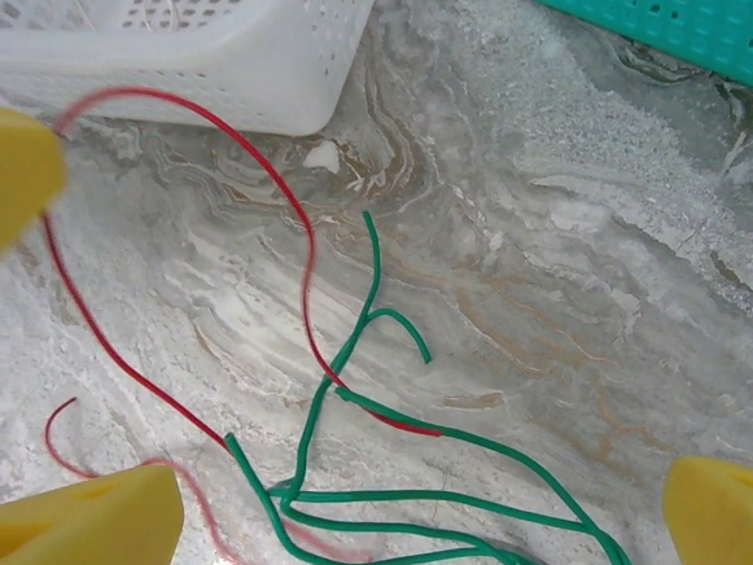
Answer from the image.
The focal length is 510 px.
Would a gripper entering from the left border of the photo reach the white basket located at (261, 53) sooner than one entering from the right border? yes
If this image were projected onto a see-through screen, is the white basket located at (261, 53) on the left or right for viewers behind the screen? right
